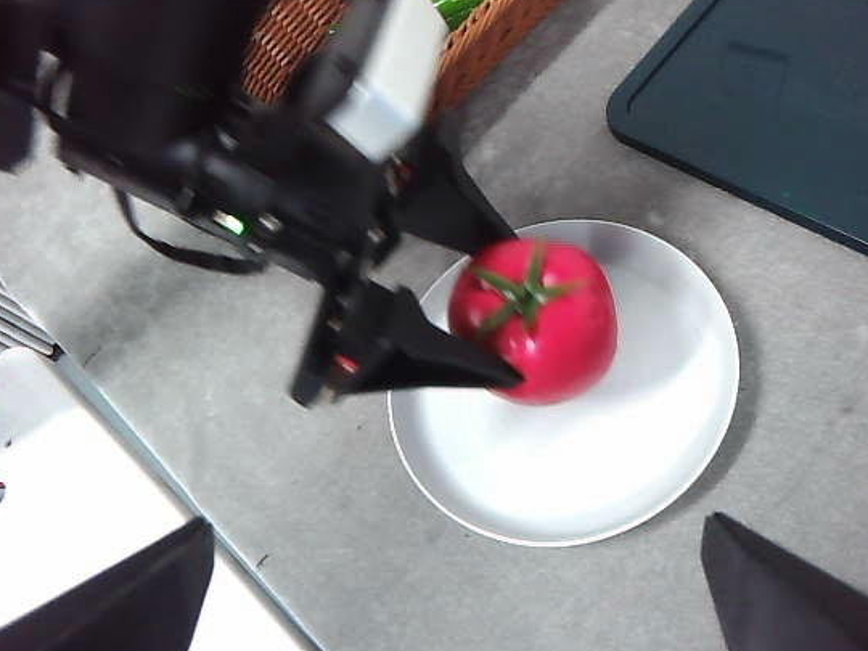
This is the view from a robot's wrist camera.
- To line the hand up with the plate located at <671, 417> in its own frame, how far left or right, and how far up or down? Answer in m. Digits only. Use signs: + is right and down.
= [0.106, 0.084]
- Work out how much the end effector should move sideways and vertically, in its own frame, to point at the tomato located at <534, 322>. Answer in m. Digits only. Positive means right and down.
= [0.031, 0.021]
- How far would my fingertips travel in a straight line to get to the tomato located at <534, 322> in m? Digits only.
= 0.188
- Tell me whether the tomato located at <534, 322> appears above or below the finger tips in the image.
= above
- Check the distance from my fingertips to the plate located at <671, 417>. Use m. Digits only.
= 0.263
